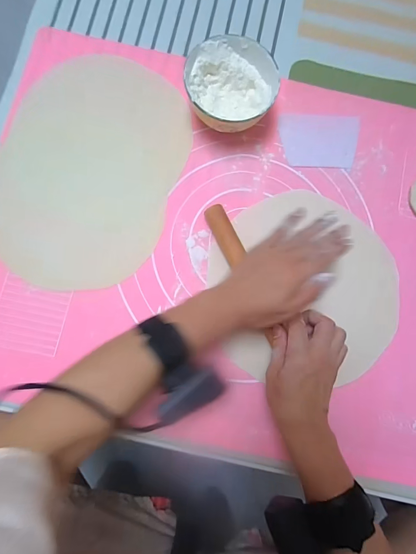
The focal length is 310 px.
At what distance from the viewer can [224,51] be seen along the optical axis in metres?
0.40

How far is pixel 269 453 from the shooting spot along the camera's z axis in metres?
0.38

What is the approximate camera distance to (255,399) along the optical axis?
39.5cm

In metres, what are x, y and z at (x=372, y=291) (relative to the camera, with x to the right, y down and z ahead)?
(0.218, 0.019, 0.415)

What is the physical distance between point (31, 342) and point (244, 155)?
371 millimetres

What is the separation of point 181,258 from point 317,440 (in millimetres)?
255

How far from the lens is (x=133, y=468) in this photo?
0.79 meters

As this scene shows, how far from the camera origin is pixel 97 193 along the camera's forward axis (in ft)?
1.33

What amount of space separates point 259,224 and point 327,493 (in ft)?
0.99

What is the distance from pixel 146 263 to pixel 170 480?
66.2 centimetres

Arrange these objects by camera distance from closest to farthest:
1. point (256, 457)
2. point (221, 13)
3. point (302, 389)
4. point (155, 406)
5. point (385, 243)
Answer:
point (155, 406) < point (302, 389) < point (256, 457) < point (385, 243) < point (221, 13)

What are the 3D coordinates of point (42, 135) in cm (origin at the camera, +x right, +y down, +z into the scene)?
(-20.6, -17.7, 39.0)

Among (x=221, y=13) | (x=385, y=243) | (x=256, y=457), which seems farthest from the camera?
(x=221, y=13)

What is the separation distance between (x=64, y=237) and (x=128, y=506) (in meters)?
0.39

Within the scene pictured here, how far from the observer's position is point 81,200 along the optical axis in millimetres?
402

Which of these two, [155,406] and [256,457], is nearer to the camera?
[155,406]

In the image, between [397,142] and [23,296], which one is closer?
[23,296]

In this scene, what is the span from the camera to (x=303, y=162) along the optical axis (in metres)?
0.43

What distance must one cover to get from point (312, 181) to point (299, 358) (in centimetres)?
24.9

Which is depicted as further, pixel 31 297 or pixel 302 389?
pixel 31 297

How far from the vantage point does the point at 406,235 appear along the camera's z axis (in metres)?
0.42

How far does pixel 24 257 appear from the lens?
396mm

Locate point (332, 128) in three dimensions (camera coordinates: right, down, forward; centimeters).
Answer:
(17.8, -21.2, 44.5)
